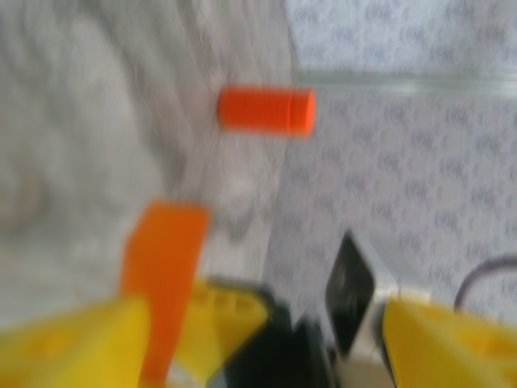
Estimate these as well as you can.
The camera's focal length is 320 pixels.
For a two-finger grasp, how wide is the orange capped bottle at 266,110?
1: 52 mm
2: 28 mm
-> 1
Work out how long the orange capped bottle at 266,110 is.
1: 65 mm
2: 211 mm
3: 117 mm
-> 3
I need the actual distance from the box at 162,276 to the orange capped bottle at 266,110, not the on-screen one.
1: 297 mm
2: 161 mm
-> 1
